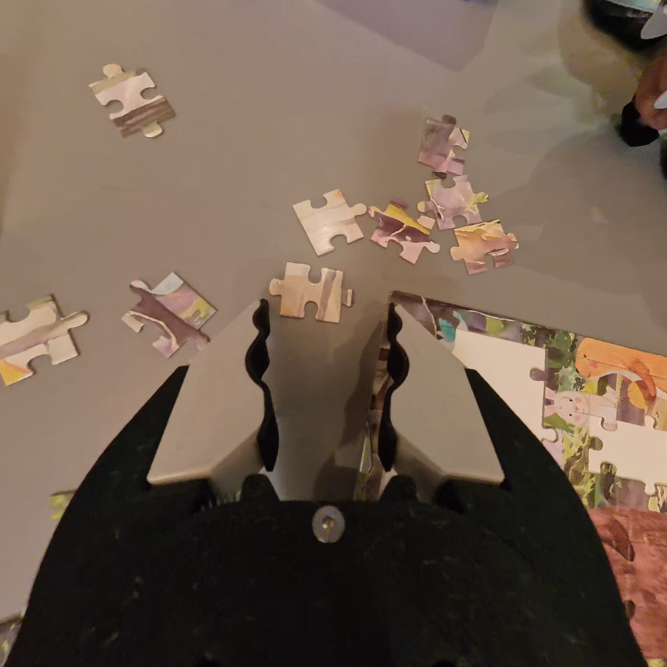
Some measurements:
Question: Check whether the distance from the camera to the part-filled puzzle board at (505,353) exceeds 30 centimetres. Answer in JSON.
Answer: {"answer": false}

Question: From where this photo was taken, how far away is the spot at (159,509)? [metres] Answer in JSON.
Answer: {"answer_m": 0.06}

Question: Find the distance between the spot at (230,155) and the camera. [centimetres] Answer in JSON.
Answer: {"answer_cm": 16}

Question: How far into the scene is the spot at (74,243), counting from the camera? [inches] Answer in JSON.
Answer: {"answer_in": 6}

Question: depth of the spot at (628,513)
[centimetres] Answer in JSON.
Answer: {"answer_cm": 17}

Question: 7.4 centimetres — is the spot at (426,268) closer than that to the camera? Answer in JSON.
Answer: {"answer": false}

